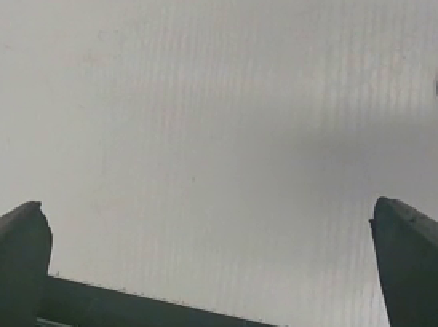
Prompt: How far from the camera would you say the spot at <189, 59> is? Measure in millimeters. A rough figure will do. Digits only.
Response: 329

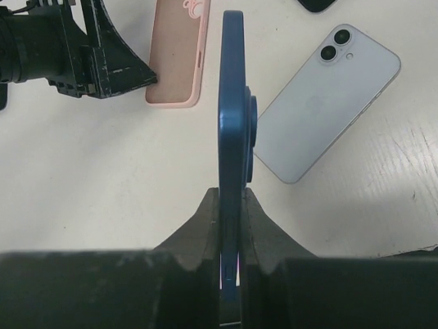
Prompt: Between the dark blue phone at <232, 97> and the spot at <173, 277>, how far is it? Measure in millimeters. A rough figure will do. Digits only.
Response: 56

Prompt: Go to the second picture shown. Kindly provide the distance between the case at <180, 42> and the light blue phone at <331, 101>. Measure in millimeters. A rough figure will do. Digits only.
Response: 197

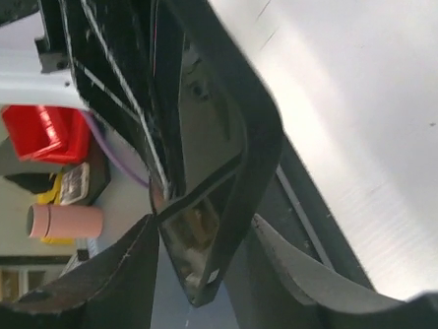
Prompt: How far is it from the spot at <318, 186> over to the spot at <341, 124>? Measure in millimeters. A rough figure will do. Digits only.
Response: 62

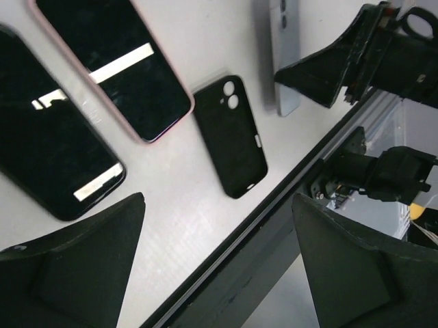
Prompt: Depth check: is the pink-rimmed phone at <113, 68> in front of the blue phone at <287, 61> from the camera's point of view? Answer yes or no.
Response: yes

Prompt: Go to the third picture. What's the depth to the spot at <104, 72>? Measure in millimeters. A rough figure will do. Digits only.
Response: 173

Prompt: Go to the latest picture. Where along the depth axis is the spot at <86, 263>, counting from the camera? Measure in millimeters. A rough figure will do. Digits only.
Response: 86

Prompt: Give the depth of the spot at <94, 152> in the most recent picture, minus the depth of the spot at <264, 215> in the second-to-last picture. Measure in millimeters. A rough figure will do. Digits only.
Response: -178

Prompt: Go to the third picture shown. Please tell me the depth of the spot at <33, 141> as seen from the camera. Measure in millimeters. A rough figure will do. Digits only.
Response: 794

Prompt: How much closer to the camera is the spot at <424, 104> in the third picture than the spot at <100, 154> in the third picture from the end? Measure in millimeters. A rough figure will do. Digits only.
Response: 130

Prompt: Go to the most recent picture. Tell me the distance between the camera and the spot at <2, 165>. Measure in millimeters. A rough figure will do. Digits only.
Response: 200

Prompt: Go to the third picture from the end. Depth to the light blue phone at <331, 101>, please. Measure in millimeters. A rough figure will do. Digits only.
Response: 280

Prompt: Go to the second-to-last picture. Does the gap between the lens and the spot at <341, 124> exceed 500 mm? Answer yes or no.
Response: no

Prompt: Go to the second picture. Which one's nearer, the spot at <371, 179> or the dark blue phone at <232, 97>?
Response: dark blue phone at <232, 97>

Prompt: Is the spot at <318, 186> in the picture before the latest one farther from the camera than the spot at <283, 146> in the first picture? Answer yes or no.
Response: yes

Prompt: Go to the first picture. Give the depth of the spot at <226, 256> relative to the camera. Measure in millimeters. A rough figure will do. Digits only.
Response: 335

